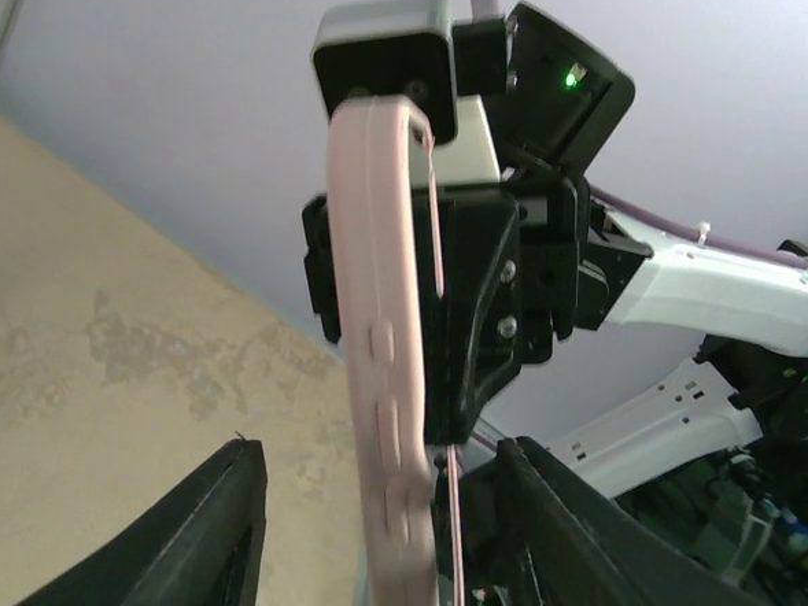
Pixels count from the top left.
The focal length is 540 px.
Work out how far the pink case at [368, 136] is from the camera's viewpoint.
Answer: 7.6 centimeters
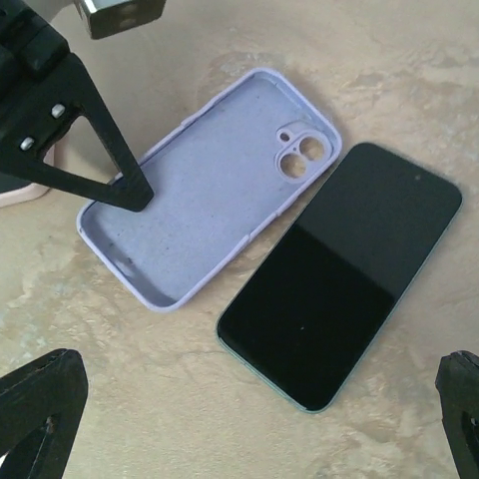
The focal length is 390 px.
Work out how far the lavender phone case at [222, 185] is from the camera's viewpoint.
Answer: 23.3 centimeters
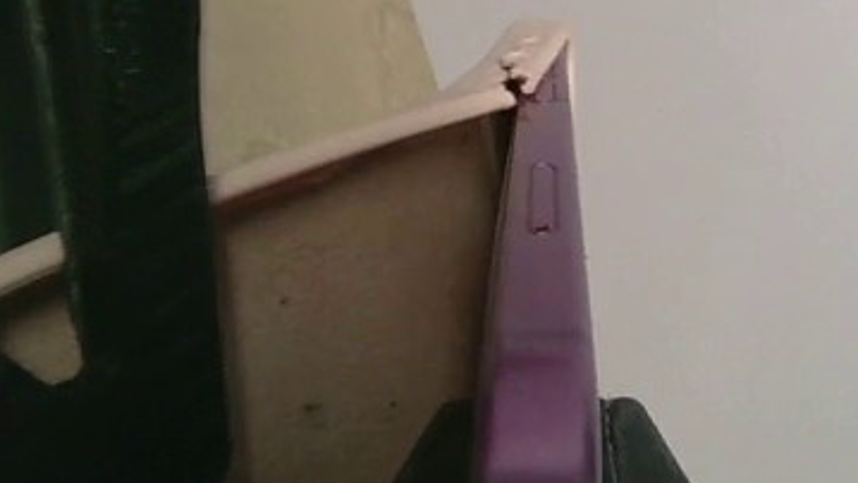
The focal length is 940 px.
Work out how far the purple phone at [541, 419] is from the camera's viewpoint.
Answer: 7.2 centimeters
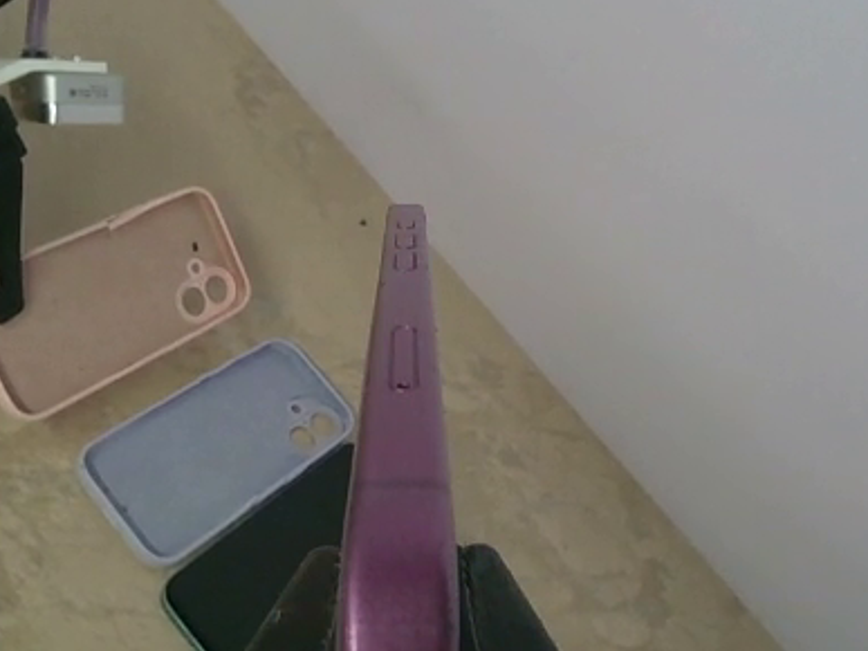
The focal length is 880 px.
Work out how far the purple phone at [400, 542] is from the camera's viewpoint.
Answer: 7.5 centimeters
